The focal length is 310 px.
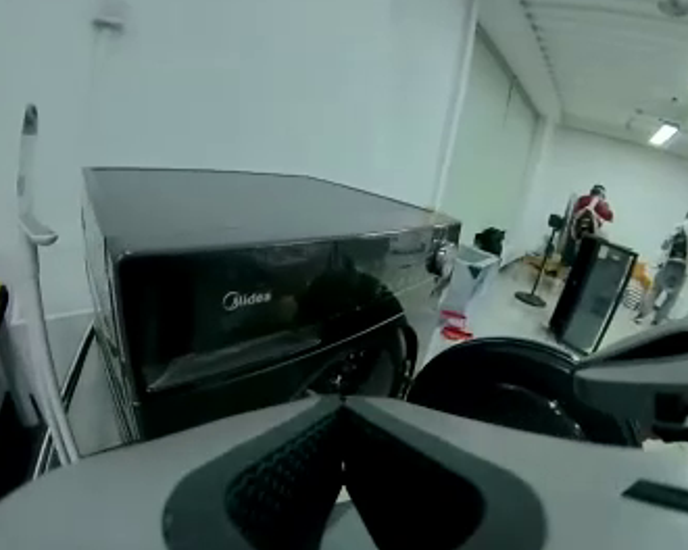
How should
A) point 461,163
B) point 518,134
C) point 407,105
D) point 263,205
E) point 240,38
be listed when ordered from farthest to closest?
1. point 518,134
2. point 461,163
3. point 407,105
4. point 240,38
5. point 263,205

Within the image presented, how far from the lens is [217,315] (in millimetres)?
256

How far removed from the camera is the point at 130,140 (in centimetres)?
71.4

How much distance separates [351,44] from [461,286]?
1.333 meters

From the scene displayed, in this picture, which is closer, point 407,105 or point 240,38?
point 240,38

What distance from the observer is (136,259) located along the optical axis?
0.198 metres

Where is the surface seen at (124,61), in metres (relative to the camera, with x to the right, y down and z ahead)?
(-0.576, -0.546, 0.609)

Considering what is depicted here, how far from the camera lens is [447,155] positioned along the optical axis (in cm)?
205.1

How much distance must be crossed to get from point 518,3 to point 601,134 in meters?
4.069

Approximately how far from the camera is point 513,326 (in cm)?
302.1

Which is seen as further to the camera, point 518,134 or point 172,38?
point 518,134

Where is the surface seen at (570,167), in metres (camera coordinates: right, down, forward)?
(4.212, -1.902, 4.933)

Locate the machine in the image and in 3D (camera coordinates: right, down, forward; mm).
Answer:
[236, 286], at (-90, 11, 258)

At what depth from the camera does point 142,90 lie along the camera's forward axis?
0.680 meters

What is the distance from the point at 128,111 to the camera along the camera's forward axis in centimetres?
67.6

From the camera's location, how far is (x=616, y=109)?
365.9 centimetres

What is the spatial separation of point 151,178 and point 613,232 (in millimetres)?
6596

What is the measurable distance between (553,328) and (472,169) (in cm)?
186.0
